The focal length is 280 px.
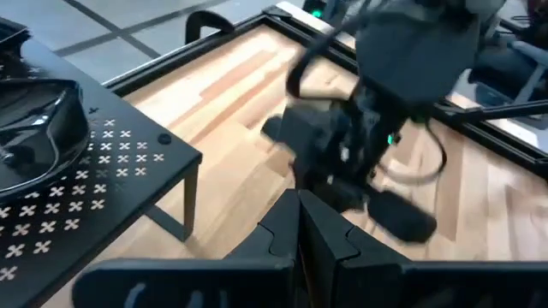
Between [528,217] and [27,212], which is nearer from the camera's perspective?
[27,212]

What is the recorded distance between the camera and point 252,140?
440 millimetres

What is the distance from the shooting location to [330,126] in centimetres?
20.8

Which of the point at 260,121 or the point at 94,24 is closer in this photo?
the point at 260,121

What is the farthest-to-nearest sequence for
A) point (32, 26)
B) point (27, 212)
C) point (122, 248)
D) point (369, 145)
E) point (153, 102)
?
point (32, 26) → point (153, 102) → point (122, 248) → point (369, 145) → point (27, 212)

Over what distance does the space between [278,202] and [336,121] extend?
0.134 meters

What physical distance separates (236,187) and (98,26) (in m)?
2.214

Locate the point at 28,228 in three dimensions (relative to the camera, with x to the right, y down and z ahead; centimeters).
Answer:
(-13.3, 3.9, 14.8)

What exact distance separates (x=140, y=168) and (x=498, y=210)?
22.88 inches

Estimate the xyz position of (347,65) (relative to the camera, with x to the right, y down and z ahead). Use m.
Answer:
(0.172, -0.220, 0.670)

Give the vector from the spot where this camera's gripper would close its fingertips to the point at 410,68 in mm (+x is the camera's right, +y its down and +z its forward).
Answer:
(74, -74, 62)

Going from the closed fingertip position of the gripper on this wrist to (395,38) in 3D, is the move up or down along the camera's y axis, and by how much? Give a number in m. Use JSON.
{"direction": "up", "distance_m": 0.092}

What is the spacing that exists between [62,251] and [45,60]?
0.559 ft

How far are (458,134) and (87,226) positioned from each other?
697 mm

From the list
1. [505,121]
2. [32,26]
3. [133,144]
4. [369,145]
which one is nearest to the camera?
[133,144]

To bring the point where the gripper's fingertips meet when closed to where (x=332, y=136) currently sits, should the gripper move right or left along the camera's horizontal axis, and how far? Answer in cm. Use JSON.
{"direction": "right", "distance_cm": 3.3}

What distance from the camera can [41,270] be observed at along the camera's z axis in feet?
0.452

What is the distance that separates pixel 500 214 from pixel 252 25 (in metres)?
0.642

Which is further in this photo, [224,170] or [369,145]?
[224,170]

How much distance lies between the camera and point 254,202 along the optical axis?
0.371 metres

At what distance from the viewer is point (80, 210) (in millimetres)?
160

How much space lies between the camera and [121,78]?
1.396 ft

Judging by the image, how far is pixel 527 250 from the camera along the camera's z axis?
0.446 m

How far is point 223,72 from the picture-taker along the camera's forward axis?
0.529 metres

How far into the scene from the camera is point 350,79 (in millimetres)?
640

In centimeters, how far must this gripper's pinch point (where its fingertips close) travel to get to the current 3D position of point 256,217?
25.8

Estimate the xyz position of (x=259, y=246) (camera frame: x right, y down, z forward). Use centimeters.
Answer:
(-0.4, 2.0, 6.2)
